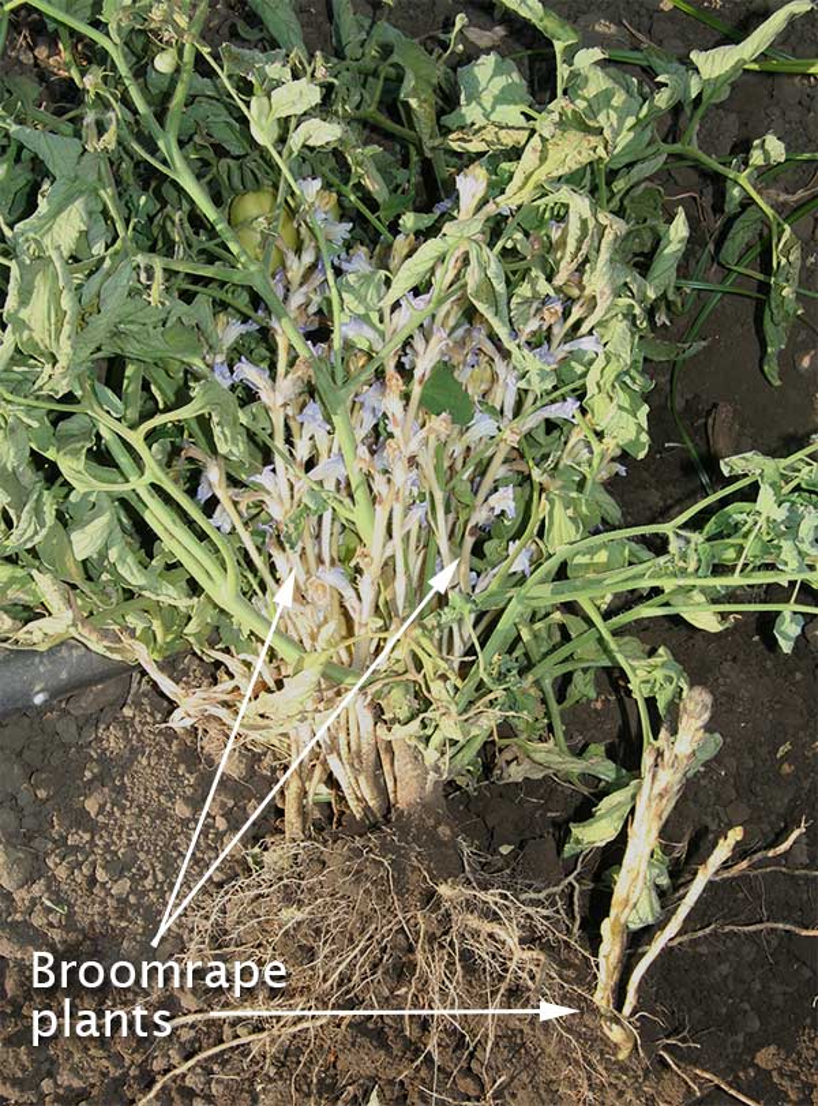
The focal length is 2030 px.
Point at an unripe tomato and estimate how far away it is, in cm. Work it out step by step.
Pixel: (259, 225)
Edge pixels: (241, 194), (282, 263)
Apparent span = sqrt((282 - 241)^2 + (263 - 194)^2) = 80 px
True span ≈ 4.7 cm
Distance = focal length * true span / apparent span = 2030 * 4.7 / 80 = 119.3 cm
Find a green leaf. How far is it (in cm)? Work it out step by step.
Pixel: (781, 300)
Edge pixels: (770, 382), (790, 228)
Apparent span = sqrt((790 - 770)^2 + (382 - 228)^2) = 155 px
True span ≈ 10.0 cm
Distance = focal length * true span / apparent span = 2030 * 10.0 / 155 = 131.0 cm
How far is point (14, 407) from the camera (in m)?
1.03
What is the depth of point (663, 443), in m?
1.41
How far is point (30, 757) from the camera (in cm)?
137.7
